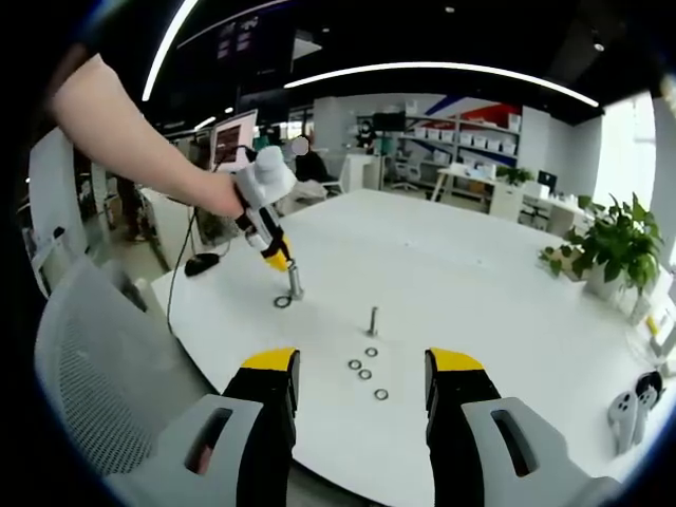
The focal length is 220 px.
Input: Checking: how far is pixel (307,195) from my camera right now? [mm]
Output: Close to 2489 mm.
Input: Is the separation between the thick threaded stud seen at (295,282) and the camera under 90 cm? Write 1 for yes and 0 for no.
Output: 1
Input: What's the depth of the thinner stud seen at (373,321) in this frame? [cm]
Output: 33.5 cm, roughly.
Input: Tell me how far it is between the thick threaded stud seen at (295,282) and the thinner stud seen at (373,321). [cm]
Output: roughly 16.7 cm
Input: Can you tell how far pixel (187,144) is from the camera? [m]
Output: The depth is 3.895 m.
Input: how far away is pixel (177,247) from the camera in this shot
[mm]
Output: Approximately 1677 mm.
